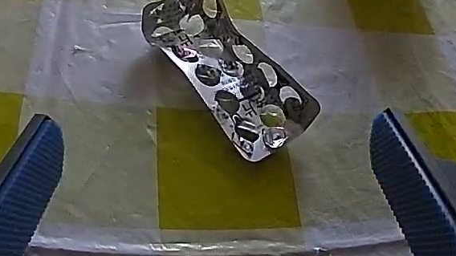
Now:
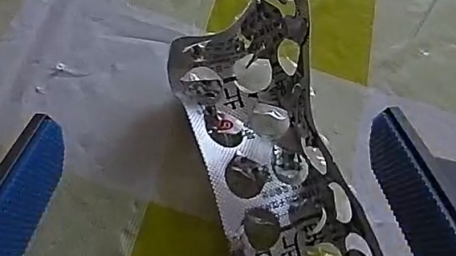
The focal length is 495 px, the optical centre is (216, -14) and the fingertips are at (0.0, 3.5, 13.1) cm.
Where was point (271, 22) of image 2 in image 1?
out of view
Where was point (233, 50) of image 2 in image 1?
[177, 11]
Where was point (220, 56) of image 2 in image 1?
[170, 17]
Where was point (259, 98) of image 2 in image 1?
[200, 37]
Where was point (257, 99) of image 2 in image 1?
[199, 37]
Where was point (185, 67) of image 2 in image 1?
[152, 27]
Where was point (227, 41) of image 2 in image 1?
[172, 4]
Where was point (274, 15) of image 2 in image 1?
out of view
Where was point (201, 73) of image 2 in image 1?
[161, 30]
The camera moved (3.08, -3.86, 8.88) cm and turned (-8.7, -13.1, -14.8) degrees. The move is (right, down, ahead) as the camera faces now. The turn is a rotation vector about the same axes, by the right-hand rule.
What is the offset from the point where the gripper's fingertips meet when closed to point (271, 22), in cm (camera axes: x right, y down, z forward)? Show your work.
Same point in image 1: out of view, so can't triangulate
Estimated depth ≈ 13.8 cm
Right of the camera = (x - centre x) * depth / focal length = (271 - 216) * 13.8 / 495 = 1.5 cm
Down from the camera = (y - centre y) * depth / focal length = (22 - (-14)) * 13.8 / 495 = 1.0 cm
From the fingertips = (right, down, depth) - fingertips = (1.5, 1.0, 13.8) - (0.0, 3.5, 13.1) = (1.5, -2.5, 0.7) cm
Would closing now pinch that exact spot? no
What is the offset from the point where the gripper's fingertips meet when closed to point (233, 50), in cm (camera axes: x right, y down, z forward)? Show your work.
Same point in image 1: (177, 11)
Lens distortion: small
Corrected for the turn = (177, 11) rotated by (8.7, 13.1, 14.8) degrees = (294, -60)
Parallax in y = -60 - 50 = -110 px
Pixels from centre = -60 - (-14) = -46 px
Depth = (focal length * move down - pixels from centre * move ahead) / parallax = (495 * (-3.86) - (-46) * 8.88) / (-110) = (-1910.7 - (-408.48)) / (-110) = -1502.22 / (-110) = 13.7 cm
Right of the camera = (x - centre x) * depth / focal length = (233 - 216) * 13.7 / 495 = 0.5 cm
Down from the camera = (y - centre y) * depth / focal length = (50 - (-14)) * 13.7 / 495 = 1.8 cm
From the fingertips = (right, down, depth) - fingertips = (0.5, 1.8, 13.7) - (0.0, 3.5, 13.1) = (0.5, -1.7, 0.6) cm
Would closing now pinch that exact spot? maybe
